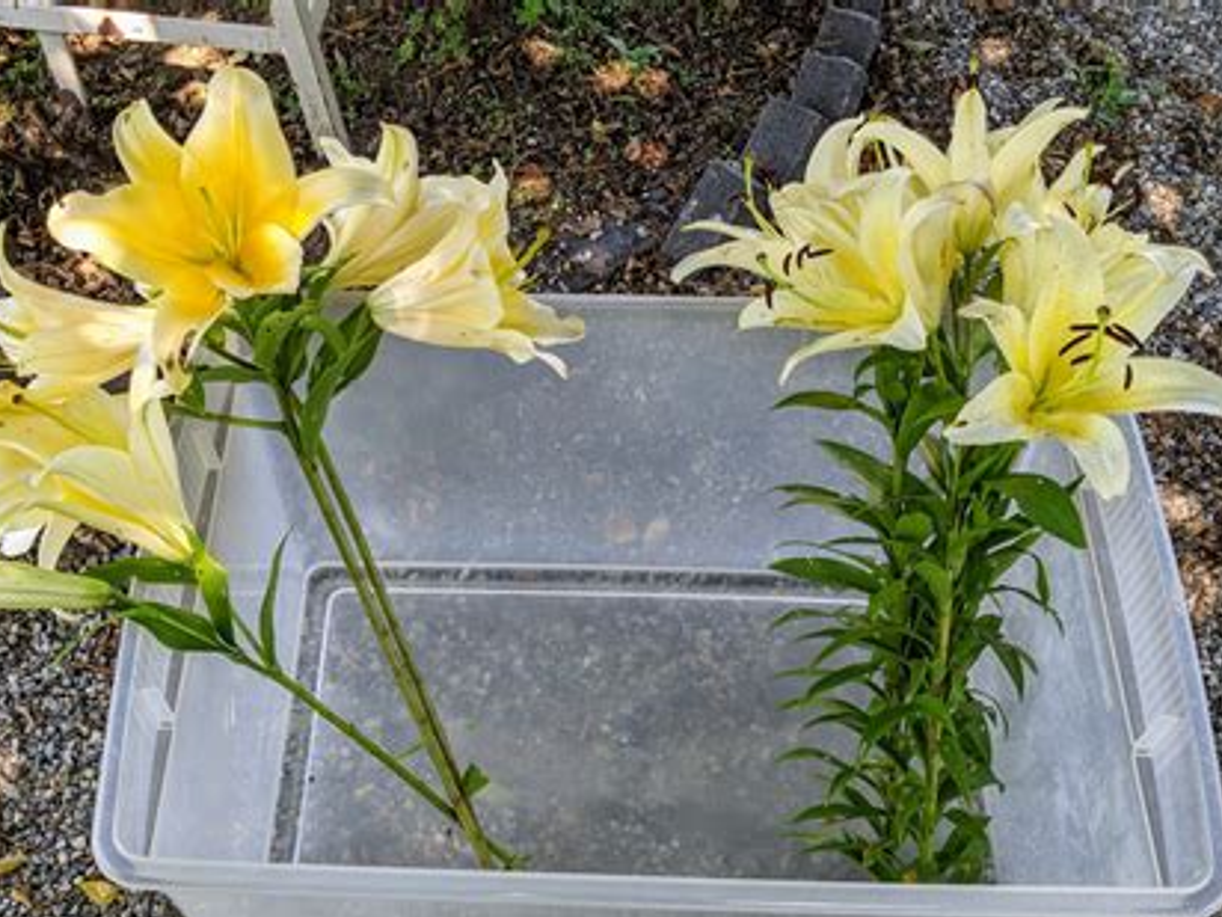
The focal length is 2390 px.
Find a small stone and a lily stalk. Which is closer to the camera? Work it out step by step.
Small stone: pixel (707, 206), depth ≈ 166.9 cm
Lily stalk: pixel (301, 425), depth ≈ 110.0 cm
Depths: 110.0 < 166.9
Closer: lily stalk
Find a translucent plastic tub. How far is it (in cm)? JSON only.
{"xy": [630, 716], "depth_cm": 145.6}
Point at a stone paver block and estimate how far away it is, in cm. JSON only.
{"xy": [784, 140], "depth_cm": 169.8}
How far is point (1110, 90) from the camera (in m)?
1.762
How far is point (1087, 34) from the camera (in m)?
1.824
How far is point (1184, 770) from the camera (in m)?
1.186
